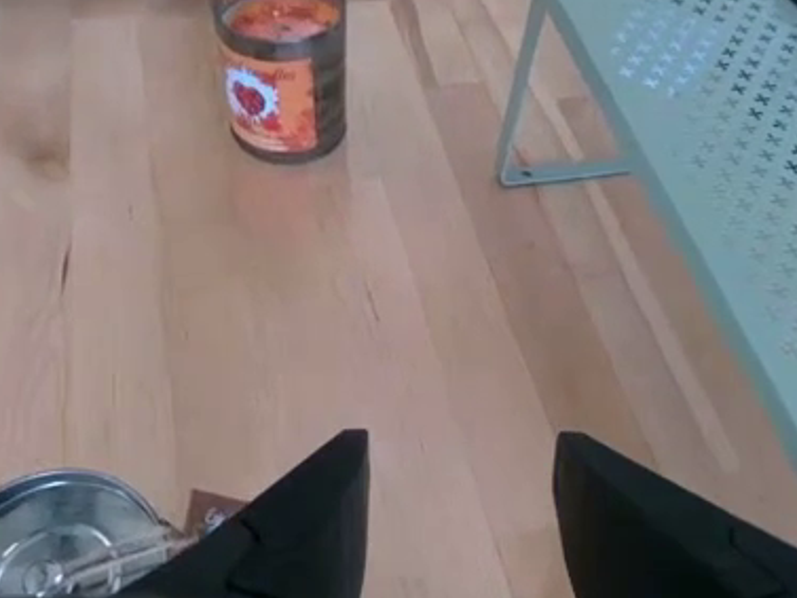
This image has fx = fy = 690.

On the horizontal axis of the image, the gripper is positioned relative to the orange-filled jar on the right.
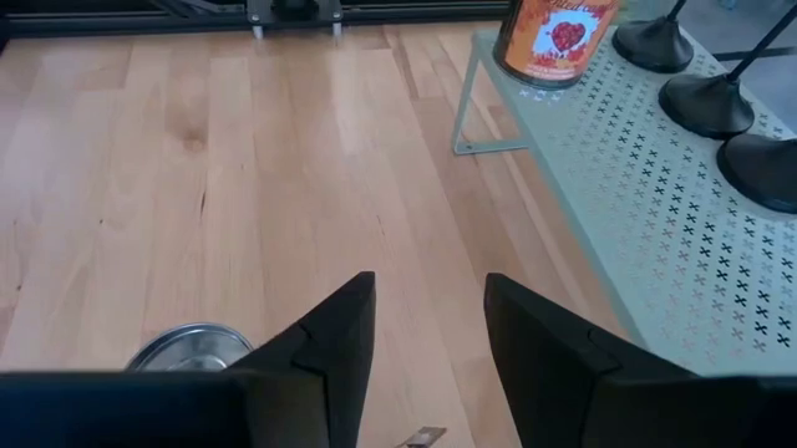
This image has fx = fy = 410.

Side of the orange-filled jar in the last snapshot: right.
